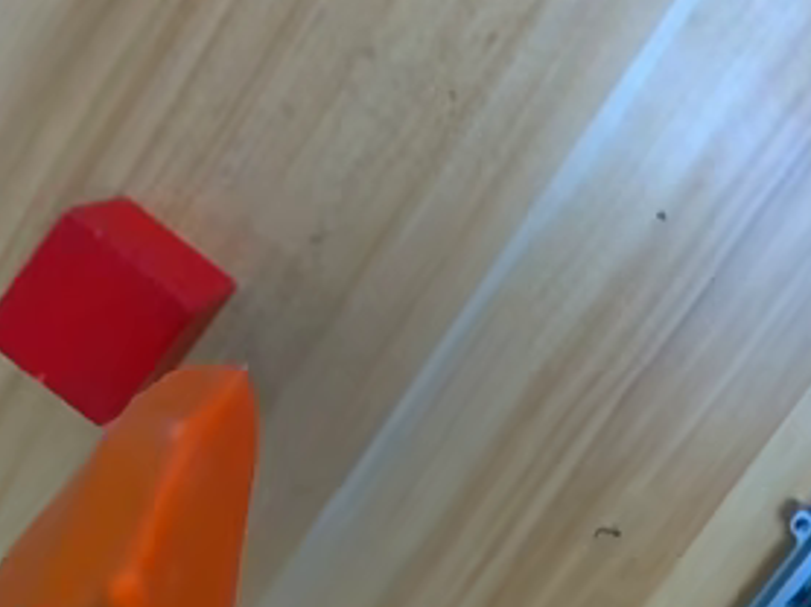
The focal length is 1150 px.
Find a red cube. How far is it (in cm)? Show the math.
Pixel: (109, 302)
Edges: (47, 387), (166, 228)
Span in pixels = sqrt((166 - 47)^2 + (387 - 228)^2) = 199 px
True span: about 5.3 cm
Depth = focal length * true span / span in pixels = 1150 * 5.3 / 199 = 30.6 cm
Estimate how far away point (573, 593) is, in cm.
33.4
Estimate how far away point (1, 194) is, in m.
0.318
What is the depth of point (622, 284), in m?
0.318
